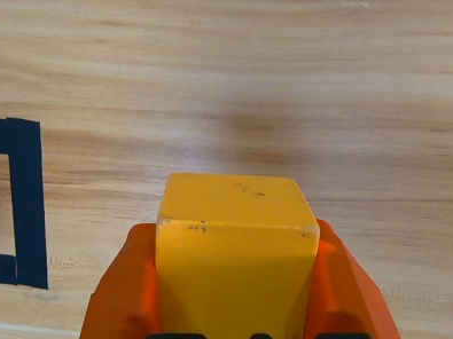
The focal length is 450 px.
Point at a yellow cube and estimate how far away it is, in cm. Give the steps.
Pixel: (236, 235)
Edges: (156, 257), (312, 264)
Size in pixels = sqrt((312 - 156)^2 + (264 - 257)^2) = 156 px
True size ≈ 4.1 cm
Depth = focal length * true size / size in pixels = 450 * 4.1 / 156 = 11.8 cm
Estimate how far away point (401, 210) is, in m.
0.238
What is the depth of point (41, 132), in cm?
24.9
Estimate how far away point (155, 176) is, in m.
0.249
